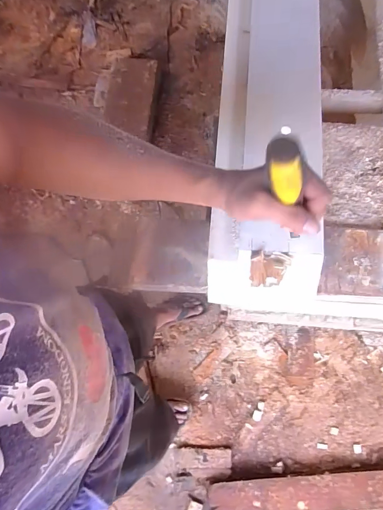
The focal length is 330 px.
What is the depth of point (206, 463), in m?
1.140
